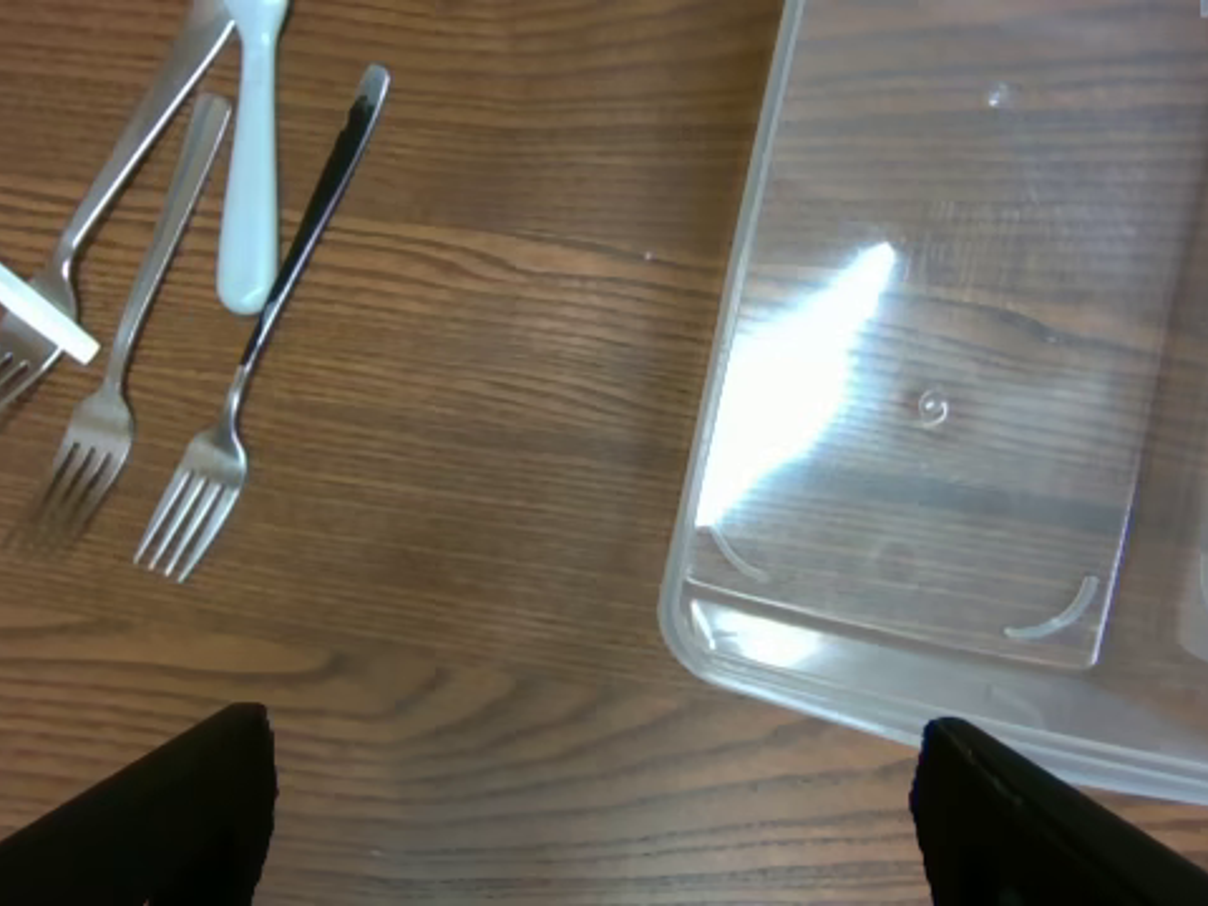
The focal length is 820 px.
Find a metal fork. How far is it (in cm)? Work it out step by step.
Position in the image: (96, 444)
Edge pixels: (48, 547), (228, 121)
Size in the image = √((228 - 48)² + (547 - 121)²) = 462 px
Actual size ≈ 17.3 cm
Distance from the camera = focal length · actual size / size in the image = 820 · 17.3 / 462 = 30.7 cm
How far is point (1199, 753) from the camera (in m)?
0.27
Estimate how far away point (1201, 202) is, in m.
0.30
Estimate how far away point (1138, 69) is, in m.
0.30
